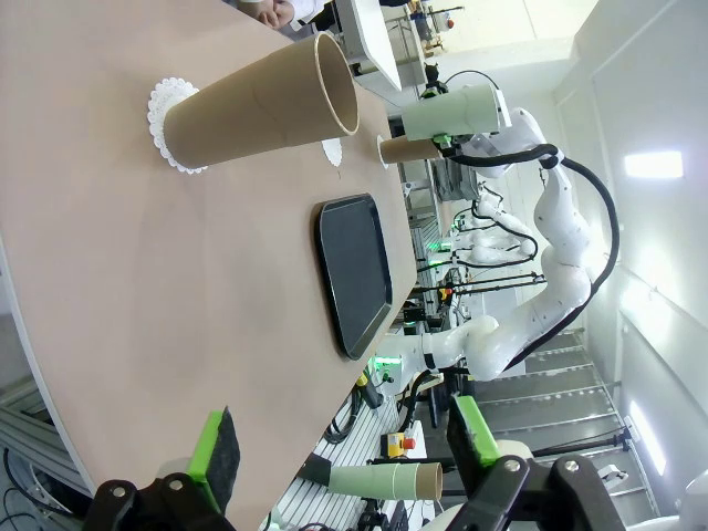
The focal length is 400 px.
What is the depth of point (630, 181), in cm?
307.6
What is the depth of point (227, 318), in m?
0.378
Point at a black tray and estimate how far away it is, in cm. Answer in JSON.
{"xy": [347, 227], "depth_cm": 71.8}
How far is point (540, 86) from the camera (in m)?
3.682
